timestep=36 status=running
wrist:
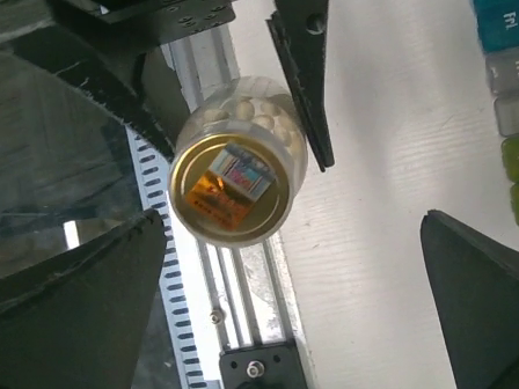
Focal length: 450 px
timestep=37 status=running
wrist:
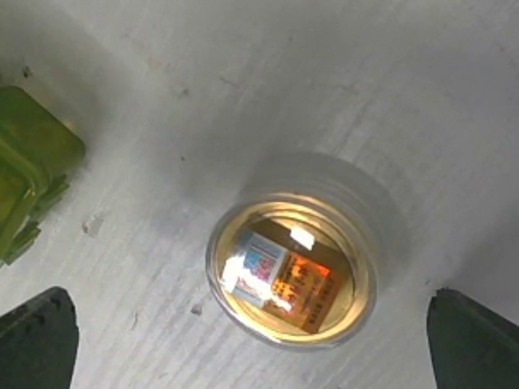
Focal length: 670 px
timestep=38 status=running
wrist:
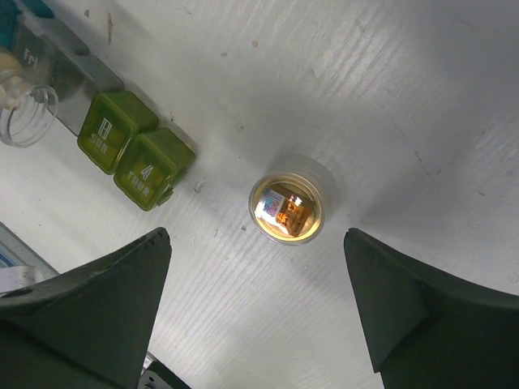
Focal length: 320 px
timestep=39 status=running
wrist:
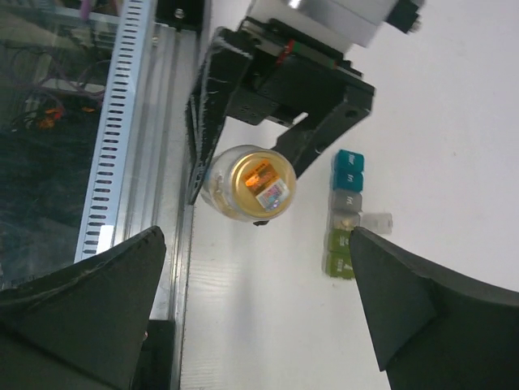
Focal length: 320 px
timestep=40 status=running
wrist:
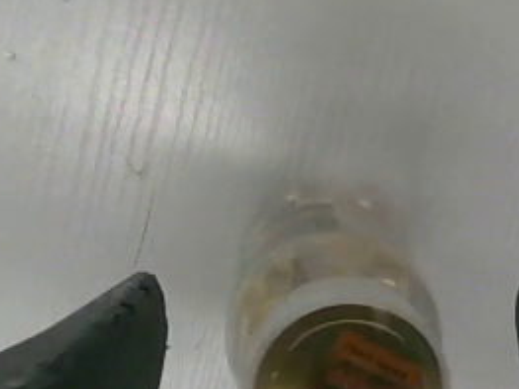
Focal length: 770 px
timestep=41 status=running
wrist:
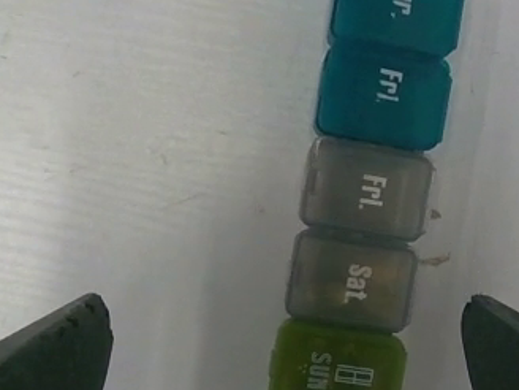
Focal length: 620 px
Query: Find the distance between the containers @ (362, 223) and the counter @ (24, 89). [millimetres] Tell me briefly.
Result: From the containers @ (362, 223) to the counter @ (24, 89) it is 119 mm.
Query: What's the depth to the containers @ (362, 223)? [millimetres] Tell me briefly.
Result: From the lens, the containers @ (362, 223) are about 188 mm away.
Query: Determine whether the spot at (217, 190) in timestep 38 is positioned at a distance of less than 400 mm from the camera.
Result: yes
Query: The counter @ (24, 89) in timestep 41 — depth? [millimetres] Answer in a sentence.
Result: From the look of it, the counter @ (24, 89) in timestep 41 is 208 mm from the camera.
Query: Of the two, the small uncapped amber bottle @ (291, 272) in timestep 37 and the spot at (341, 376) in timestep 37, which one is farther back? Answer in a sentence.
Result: Measured from the camera, the farther of the small uncapped amber bottle @ (291, 272) in timestep 37 and the spot at (341, 376) in timestep 37 is the spot at (341, 376) in timestep 37.
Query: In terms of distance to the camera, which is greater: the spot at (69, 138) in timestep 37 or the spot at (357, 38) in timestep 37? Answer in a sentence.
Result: As for the spot at (69, 138) in timestep 37 and the spot at (357, 38) in timestep 37, the farther away is the spot at (69, 138) in timestep 37.
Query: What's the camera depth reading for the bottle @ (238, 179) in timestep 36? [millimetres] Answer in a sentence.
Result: The bottle @ (238, 179) in timestep 36 lies at roughly 139 mm from the camera.
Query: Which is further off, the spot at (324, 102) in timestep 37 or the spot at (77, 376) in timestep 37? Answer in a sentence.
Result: Depth comparison of the spot at (324, 102) in timestep 37 and the spot at (77, 376) in timestep 37: the farther is the spot at (77, 376) in timestep 37.
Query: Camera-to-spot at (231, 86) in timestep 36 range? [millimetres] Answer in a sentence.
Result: The photo places the spot at (231, 86) in timestep 36 at a depth of 191 mm.
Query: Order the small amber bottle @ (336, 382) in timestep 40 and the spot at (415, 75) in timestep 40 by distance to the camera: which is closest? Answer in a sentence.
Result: Between the spot at (415, 75) in timestep 40 and the small amber bottle @ (336, 382) in timestep 40, the nearer to the camera turns out to be the small amber bottle @ (336, 382) in timestep 40.
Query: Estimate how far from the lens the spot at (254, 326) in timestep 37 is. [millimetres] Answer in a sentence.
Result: The distance between the lens and the spot at (254, 326) in timestep 37 is 154 mm.
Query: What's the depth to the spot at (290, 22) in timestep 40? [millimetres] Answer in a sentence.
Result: Looking through the camera, the spot at (290, 22) in timestep 40 is about 226 mm away.
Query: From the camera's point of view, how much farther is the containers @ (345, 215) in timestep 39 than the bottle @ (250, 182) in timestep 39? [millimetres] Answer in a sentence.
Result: Along the optical axis, the containers @ (345, 215) in timestep 39 lies beyond the bottle @ (250, 182) in timestep 39 by 245 mm.
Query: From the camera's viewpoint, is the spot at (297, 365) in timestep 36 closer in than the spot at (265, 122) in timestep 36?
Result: no
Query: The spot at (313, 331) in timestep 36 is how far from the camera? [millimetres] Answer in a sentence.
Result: The camera's distance to the spot at (313, 331) in timestep 36 comes out to 359 mm.
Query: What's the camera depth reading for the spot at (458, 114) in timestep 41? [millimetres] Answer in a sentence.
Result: The distance from the camera to the spot at (458, 114) in timestep 41 is 212 mm.
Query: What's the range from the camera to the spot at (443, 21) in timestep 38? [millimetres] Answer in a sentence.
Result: The spot at (443, 21) in timestep 38 appears at a camera distance of 113 mm.
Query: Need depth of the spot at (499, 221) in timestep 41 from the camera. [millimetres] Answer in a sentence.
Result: In camera coordinates, the spot at (499, 221) in timestep 41 has a depth of 212 mm.
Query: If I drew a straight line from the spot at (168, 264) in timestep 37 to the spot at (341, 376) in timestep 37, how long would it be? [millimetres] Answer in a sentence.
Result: From the spot at (168, 264) in timestep 37 to the spot at (341, 376) in timestep 37 it is 53 mm.
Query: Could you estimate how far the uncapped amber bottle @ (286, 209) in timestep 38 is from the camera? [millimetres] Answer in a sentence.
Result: From the look of it, the uncapped amber bottle @ (286, 209) in timestep 38 is 153 mm from the camera.
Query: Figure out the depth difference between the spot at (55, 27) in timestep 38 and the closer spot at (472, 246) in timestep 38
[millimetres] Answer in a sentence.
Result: Subtracting the depth of the spot at (472, 246) in timestep 38 from that of the spot at (55, 27) in timestep 38 gives 28 mm.
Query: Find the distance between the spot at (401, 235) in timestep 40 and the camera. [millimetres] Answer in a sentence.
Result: Looking through the camera, the spot at (401, 235) in timestep 40 is about 233 mm away.
